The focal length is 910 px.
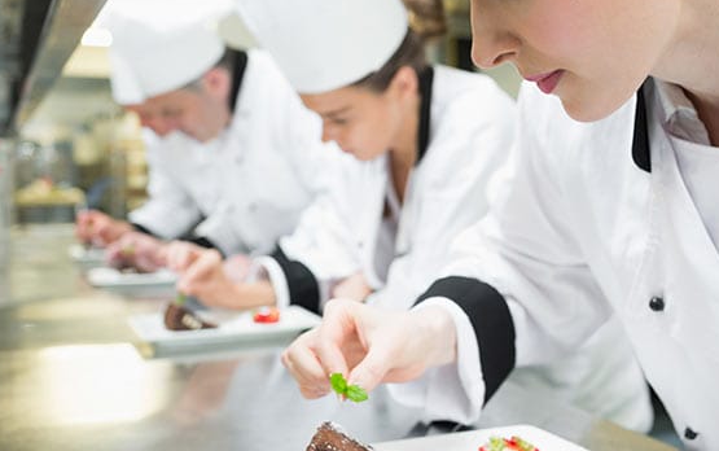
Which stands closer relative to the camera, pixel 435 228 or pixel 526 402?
pixel 526 402

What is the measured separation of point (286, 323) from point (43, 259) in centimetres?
169

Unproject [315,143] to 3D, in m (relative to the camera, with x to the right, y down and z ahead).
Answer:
(-0.13, -0.24, 2.64)

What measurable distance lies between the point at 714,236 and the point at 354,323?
39 centimetres

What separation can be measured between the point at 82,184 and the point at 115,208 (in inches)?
9.6

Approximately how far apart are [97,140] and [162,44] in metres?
2.62

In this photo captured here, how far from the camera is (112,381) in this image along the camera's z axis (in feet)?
4.28

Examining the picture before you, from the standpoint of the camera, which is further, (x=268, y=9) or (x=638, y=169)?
(x=268, y=9)

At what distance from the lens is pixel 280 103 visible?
2812 mm

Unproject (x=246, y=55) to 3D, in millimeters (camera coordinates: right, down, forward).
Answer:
(-362, -548, 2946)

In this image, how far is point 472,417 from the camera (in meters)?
1.05

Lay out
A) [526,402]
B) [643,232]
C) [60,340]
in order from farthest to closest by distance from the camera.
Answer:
1. [60,340]
2. [526,402]
3. [643,232]

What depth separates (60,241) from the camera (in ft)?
12.7

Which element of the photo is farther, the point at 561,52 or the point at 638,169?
the point at 638,169

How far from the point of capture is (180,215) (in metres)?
3.72

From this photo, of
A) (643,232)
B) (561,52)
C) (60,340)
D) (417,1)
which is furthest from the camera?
(417,1)

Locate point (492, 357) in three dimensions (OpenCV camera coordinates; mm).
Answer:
(161, 158, 1091)

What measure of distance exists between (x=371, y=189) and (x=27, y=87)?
773 millimetres

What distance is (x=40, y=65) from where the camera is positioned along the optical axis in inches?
59.2

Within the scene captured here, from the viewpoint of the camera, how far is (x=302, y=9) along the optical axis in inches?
71.2

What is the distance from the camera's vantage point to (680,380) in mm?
1021

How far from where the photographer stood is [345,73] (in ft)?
5.97

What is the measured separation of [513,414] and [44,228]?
4055 millimetres
